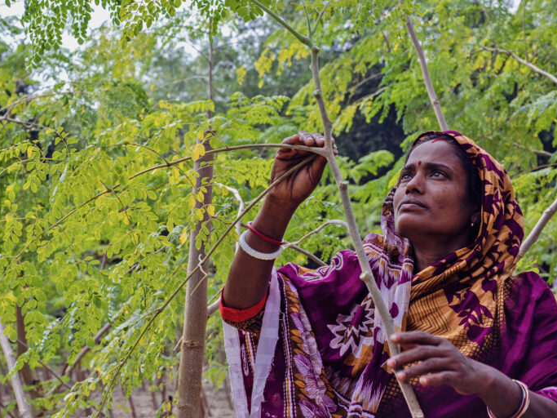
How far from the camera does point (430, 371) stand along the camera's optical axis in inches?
45.9

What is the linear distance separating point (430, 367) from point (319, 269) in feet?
2.93

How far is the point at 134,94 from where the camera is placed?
14.6 feet

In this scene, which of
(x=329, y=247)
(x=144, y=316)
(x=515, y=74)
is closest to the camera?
(x=144, y=316)

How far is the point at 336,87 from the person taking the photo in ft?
18.2

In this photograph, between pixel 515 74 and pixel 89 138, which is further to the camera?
pixel 515 74

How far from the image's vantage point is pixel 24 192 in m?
4.60

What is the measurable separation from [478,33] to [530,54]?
495 mm

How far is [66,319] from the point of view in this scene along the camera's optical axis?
2588 mm

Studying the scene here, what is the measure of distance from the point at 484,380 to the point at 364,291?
0.67 m

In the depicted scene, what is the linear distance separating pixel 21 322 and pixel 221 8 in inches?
160

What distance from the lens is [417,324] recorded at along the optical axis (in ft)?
5.73

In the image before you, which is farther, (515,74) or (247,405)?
(515,74)

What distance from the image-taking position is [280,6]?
190 cm

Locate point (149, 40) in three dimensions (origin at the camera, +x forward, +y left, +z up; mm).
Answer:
(4279, 938, 1226)

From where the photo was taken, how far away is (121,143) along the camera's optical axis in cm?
178

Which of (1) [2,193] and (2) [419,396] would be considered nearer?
(2) [419,396]

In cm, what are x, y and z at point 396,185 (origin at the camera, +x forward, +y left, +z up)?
(193, -39, 8)

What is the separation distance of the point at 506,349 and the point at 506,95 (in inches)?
406

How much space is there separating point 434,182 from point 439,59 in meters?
2.94

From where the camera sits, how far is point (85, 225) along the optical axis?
6.47 feet

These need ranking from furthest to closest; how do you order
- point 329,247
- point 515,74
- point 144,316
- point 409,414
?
point 515,74
point 329,247
point 144,316
point 409,414

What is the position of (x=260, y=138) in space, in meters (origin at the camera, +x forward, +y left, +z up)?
(5.03, 0.15, 0.60)
